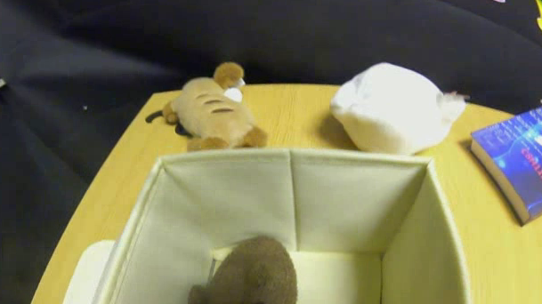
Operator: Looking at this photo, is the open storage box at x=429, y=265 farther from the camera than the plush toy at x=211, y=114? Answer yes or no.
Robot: no
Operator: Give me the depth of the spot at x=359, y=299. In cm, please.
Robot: About 23.7 centimeters from the camera.
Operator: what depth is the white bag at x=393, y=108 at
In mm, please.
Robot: Roughly 336 millimeters.
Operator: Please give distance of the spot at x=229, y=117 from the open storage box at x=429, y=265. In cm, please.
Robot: Best guess: 35.1 centimeters.
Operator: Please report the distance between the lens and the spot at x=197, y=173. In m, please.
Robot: Its depth is about 0.206 meters.
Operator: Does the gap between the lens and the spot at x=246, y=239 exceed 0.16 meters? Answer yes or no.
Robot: yes
